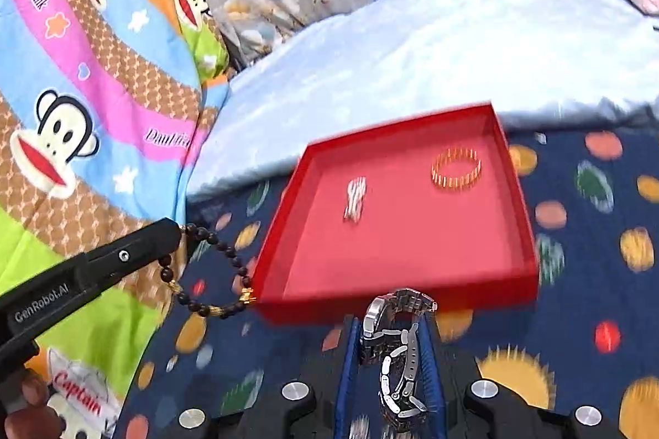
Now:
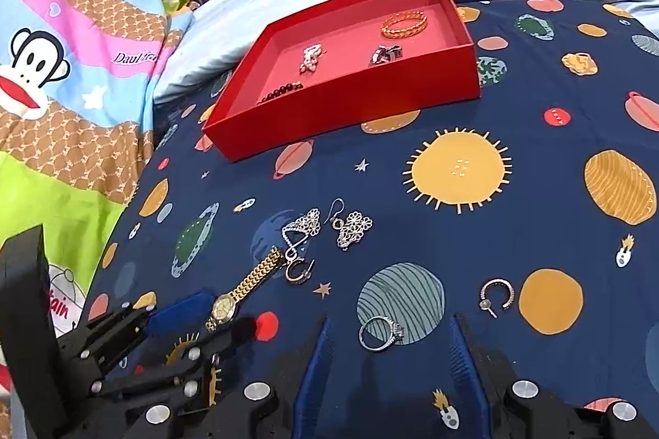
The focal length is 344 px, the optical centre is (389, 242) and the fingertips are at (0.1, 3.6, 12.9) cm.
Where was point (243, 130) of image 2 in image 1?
[288, 309]
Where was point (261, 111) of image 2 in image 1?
[309, 300]
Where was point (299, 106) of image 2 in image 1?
[349, 302]
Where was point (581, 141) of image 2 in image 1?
[625, 365]
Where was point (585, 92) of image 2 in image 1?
[640, 292]
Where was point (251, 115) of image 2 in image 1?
[297, 300]
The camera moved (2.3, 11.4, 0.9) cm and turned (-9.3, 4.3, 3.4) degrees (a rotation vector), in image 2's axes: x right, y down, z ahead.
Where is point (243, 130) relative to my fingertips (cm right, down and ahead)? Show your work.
In image 1: (288, 309)
Lens distortion: too large to triangulate
Depth ≈ 26.9 cm
Right of the camera ≈ -12.7 cm
Down from the camera ≈ -9.7 cm
From the fingertips = (right, down, depth) - fingertips = (-12.7, -9.7, 26.9) - (0.1, 3.6, 12.9) = (-12.8, -13.3, 14.0) cm
Would closing now pinch that exact spot? no
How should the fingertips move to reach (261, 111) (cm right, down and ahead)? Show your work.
In image 1: (309, 300)
Lens distortion: too large to triangulate
Depth ≈ 25.3 cm
Right of the camera ≈ -10.5 cm
Down from the camera ≈ -10.7 cm
From the fingertips = (right, down, depth) - fingertips = (-10.5, -10.7, 25.3) - (0.1, 3.6, 12.9) = (-10.6, -14.3, 12.4) cm
Would closing now pinch that exact spot? no
